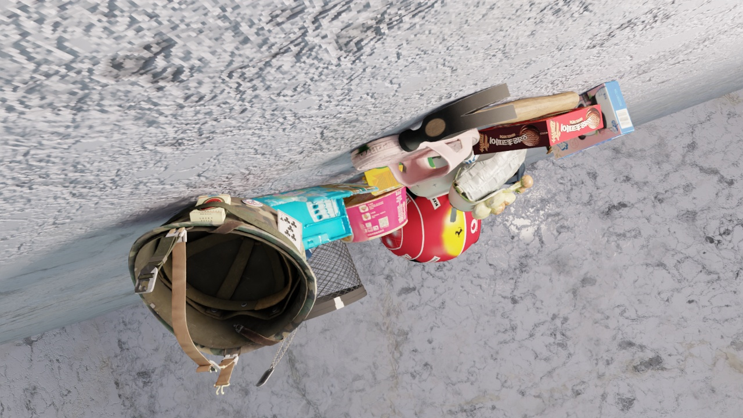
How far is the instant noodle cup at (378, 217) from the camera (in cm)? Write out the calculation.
Edge pixels: (341, 239), (406, 188)
Actual size ~ 15.9 cm
Apparent size = sqrt((406 - 341)**2 + (239 - 188)**2) = 83 px
Focal length ~ 530 px
Distance from the camera = focal length * actual size / apparent size = 530 * 15.9 / 83 = 101.5 cm
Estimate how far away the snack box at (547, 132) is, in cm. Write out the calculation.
Edge pixels: (474, 146), (602, 118)
Actual size ~ 20.3 cm
Apparent size = sqrt((602 - 474)**2 + (146 - 118)**2) = 131 px
Distance from the camera = focal length * actual size / apparent size = 530 * 20.3 / 131 = 82.1 cm
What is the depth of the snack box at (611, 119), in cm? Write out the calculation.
Edge pixels: (551, 150), (631, 120)
Actual size ~ 14.5 cm
Apparent size = sqrt((631 - 551)**2 + (150 - 120)**2) = 85 px
Distance from the camera = focal length * actual size / apparent size = 530 * 14.5 / 85 = 90.4 cm
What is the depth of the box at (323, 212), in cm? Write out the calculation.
Edge pixels: (270, 207), (376, 187)
Actual size ~ 16.5 cm
Apparent size = sqrt((376 - 270)**2 + (207 - 187)**2) = 108 px
Distance from the camera = focal length * actual size / apparent size = 530 * 16.5 / 108 = 81.0 cm
